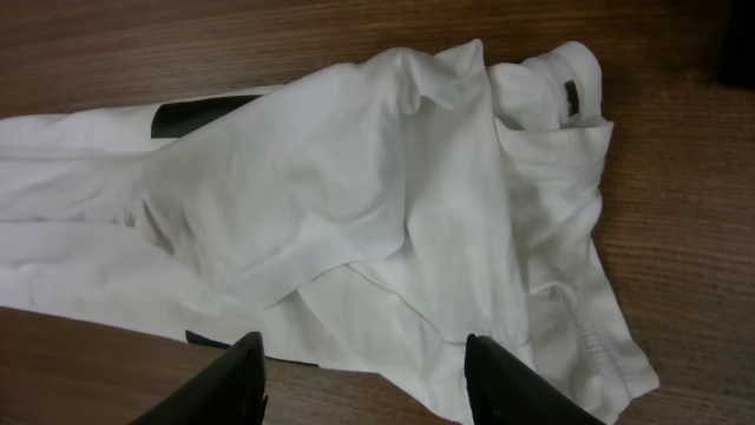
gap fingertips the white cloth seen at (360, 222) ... 7.8 cm
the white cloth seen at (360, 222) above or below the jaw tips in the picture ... above
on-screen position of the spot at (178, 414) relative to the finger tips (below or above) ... below
